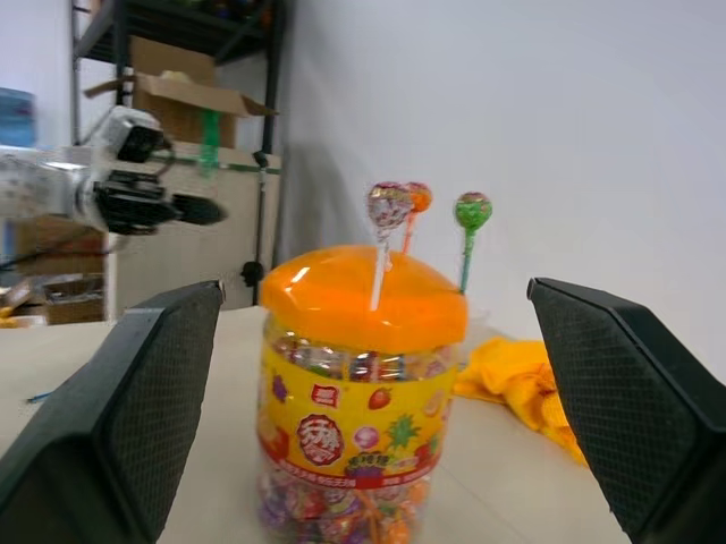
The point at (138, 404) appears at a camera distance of 6 cm.
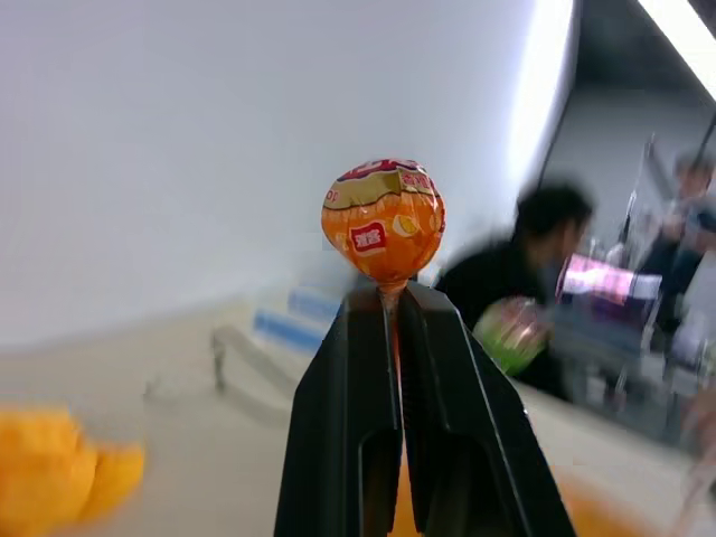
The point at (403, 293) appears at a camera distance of 10 cm.
